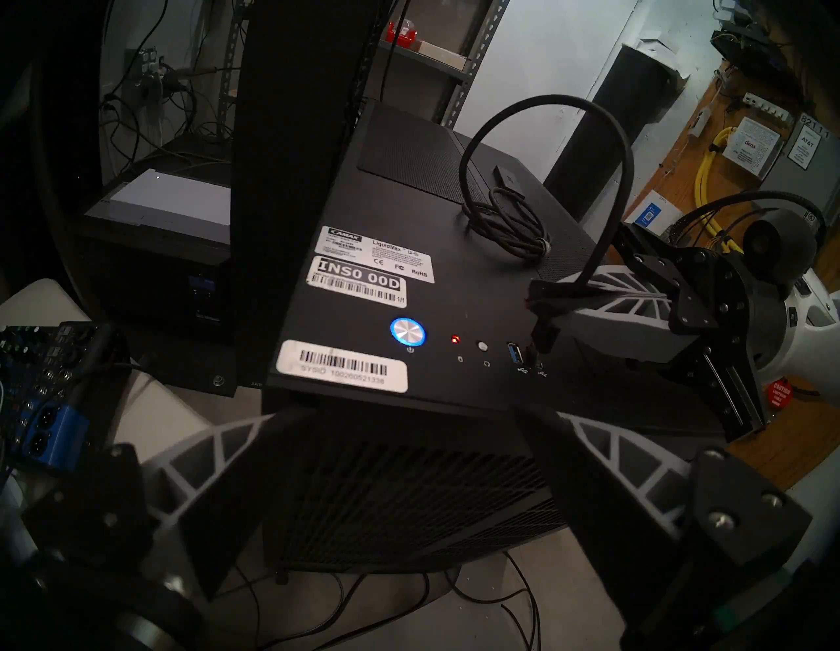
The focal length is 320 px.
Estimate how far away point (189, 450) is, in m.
0.067
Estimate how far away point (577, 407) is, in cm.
15.9
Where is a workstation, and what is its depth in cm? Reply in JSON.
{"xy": [333, 261], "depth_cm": 16.8}
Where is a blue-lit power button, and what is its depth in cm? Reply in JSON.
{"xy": [407, 331], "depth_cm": 15.1}
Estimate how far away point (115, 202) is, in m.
0.575
